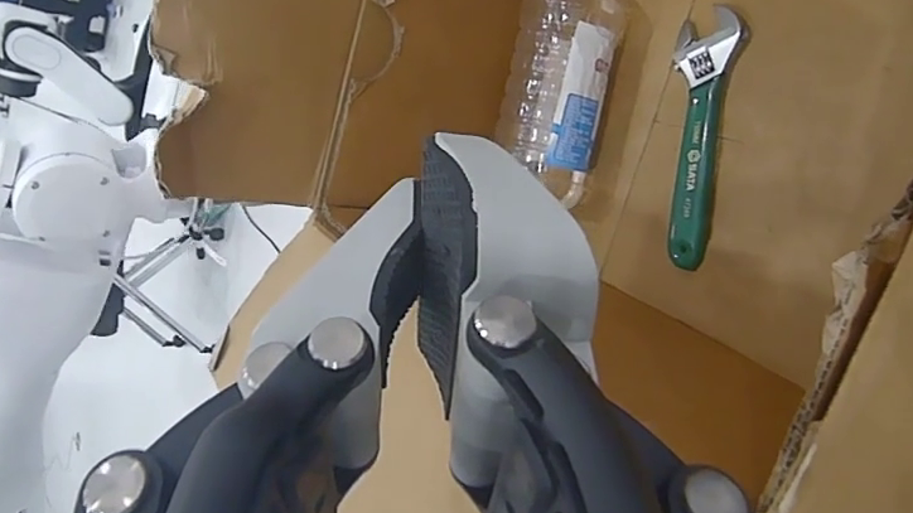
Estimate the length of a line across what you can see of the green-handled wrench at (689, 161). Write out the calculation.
Actual size ≈ 15.5 cm
Edge pixels: (671, 261), (718, 7)
Size in pixels = √((718 - 671)² + (261 - 7)²) = 258 px
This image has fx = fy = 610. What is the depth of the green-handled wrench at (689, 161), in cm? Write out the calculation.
Distance from the camera = focal length × actual size / size in pixels = 610 × 15.5 / 258 = 36.6 cm
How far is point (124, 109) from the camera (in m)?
2.25
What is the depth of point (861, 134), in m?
0.29
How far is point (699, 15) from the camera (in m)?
0.37
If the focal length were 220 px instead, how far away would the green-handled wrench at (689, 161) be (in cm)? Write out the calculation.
Distance from the camera = focal length × actual size / size in pixels = 220 × 15.5 / 258 = 13.2 cm
